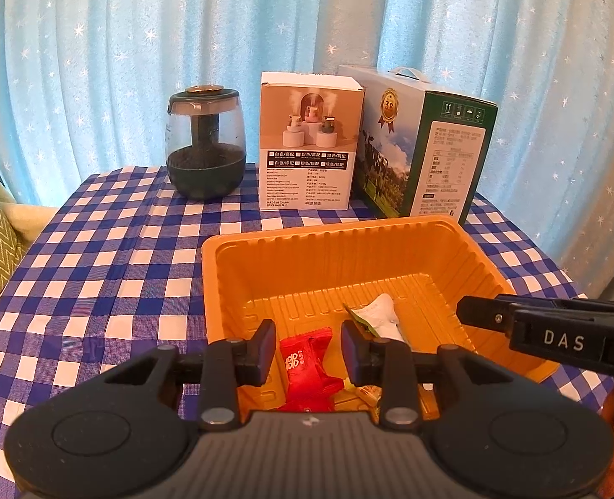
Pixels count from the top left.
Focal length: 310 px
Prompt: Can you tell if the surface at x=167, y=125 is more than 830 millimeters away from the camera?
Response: no

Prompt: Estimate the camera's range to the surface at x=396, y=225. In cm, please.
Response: approximately 31.8 centimeters

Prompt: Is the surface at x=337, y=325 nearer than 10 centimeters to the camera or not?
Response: no

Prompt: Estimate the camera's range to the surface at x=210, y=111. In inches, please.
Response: approximately 15.8 inches

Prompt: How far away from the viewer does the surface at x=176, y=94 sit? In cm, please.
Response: approximately 39.7 centimeters

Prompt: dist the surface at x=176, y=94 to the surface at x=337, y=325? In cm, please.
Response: approximately 39.0 centimeters

